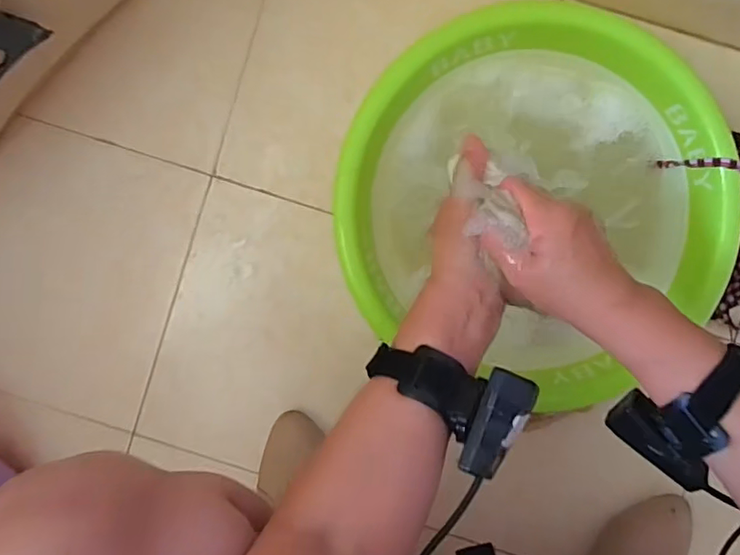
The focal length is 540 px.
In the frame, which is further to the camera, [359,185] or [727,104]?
[727,104]

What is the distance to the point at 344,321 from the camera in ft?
1.993

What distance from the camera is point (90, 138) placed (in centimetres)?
63.3

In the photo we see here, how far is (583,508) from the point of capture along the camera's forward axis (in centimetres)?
57.4

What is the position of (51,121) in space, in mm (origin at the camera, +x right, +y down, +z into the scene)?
(-350, -176, 634)

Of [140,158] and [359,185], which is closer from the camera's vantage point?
[359,185]

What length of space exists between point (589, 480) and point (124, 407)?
519 millimetres

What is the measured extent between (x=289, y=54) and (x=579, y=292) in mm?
418

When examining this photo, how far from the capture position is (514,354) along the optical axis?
550mm

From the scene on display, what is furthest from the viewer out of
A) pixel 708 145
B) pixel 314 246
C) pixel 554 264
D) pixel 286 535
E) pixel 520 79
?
pixel 314 246

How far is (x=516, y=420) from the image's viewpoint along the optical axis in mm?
344

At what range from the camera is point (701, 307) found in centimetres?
45.2

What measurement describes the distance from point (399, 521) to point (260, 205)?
384 millimetres

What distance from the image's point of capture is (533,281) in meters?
0.358

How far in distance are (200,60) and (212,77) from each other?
2.2 cm

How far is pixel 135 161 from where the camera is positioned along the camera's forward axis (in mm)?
623

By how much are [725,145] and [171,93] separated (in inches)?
21.85

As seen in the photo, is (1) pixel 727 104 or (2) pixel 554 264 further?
(1) pixel 727 104

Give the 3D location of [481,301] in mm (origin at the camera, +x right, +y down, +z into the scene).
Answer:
(82, 17, 384)

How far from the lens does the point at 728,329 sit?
21.52 inches

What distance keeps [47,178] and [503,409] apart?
1.917ft

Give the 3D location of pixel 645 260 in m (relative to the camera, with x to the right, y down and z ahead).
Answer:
(0.287, -0.018, 0.531)

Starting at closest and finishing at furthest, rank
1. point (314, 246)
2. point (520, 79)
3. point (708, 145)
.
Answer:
point (708, 145)
point (520, 79)
point (314, 246)
